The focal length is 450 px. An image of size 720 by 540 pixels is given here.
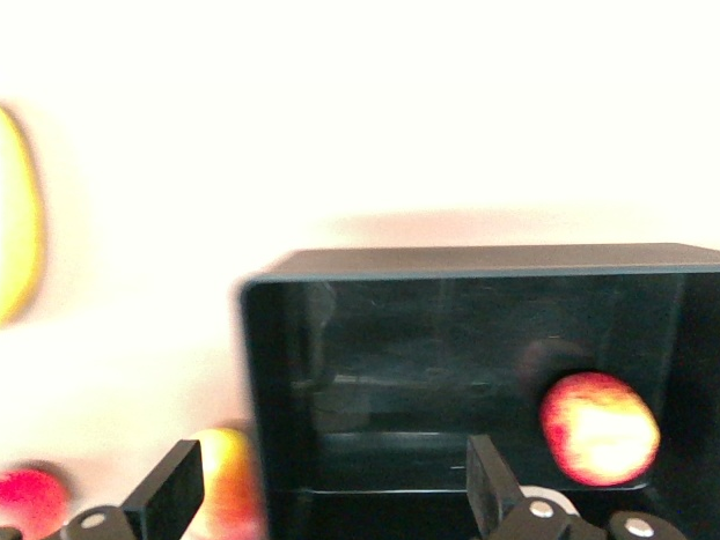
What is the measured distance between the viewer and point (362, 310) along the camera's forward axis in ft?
1.137

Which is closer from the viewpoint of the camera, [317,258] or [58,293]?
[317,258]

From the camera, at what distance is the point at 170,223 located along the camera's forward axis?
0.334m

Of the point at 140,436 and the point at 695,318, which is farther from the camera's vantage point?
the point at 140,436

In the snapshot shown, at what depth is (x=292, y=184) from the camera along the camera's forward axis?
0.324 m

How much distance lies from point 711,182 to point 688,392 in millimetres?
156

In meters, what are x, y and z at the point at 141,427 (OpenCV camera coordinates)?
(-0.187, 0.135, 0.382)

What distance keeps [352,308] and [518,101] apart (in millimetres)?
188

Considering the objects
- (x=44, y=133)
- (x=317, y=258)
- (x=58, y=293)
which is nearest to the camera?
(x=317, y=258)

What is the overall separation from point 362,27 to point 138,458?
39.2 cm

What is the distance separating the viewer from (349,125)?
0.312 m

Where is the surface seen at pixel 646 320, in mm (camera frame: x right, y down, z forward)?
(222, 40, 342)

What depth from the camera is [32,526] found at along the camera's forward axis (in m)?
0.356

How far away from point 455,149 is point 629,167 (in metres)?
0.124

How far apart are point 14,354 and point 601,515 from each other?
500mm

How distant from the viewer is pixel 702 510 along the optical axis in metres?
0.320

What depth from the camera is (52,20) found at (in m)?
0.300

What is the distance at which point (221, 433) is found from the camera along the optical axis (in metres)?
0.353

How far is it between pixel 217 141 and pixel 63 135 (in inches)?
4.32

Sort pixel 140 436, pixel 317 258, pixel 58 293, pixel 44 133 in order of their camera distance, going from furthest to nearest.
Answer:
pixel 140 436 → pixel 58 293 → pixel 44 133 → pixel 317 258

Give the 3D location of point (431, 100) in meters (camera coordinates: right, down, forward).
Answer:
(0.048, -0.116, 0.306)

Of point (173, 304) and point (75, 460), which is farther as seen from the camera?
point (75, 460)

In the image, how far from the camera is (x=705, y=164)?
0.310 meters
